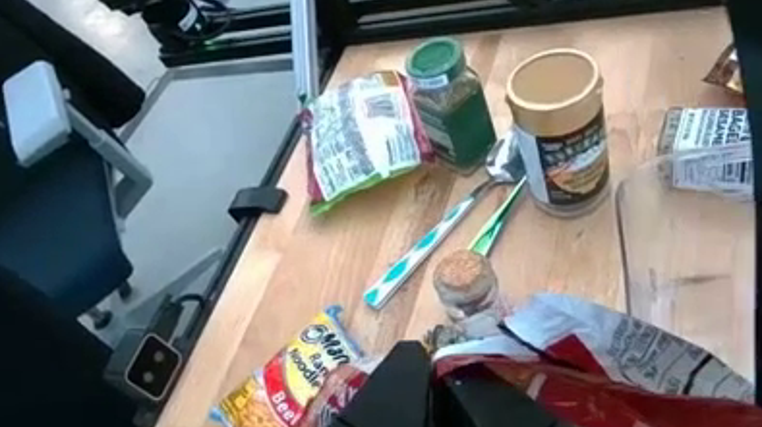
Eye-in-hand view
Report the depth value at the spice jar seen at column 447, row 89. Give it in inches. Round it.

18

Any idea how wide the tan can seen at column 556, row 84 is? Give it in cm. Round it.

6

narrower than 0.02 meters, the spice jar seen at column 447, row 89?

Nope.

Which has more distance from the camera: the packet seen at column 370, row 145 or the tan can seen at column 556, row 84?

packet

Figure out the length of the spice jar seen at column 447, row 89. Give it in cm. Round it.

11

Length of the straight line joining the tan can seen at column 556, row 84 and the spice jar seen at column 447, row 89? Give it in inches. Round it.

3

